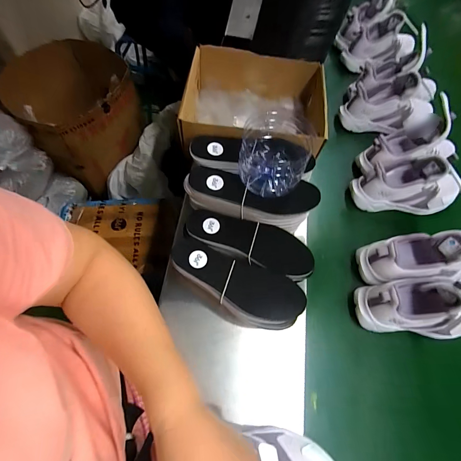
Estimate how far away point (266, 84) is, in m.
0.524
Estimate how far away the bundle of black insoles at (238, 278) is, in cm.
43.9
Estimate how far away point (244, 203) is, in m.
0.443
